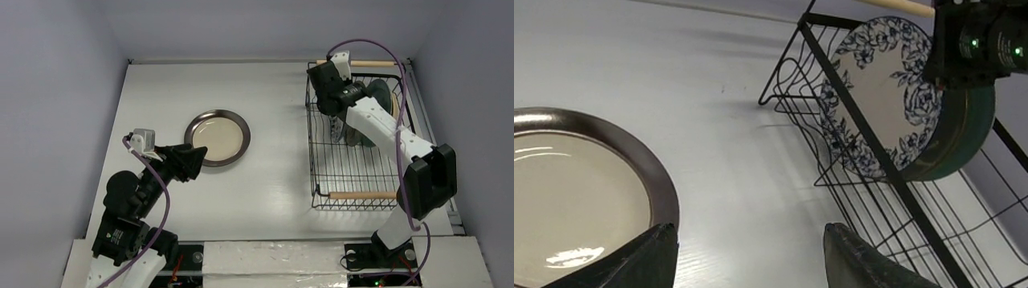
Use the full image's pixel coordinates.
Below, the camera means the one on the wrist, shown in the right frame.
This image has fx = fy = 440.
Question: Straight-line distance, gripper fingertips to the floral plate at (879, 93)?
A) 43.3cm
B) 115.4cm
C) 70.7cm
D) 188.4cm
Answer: A)

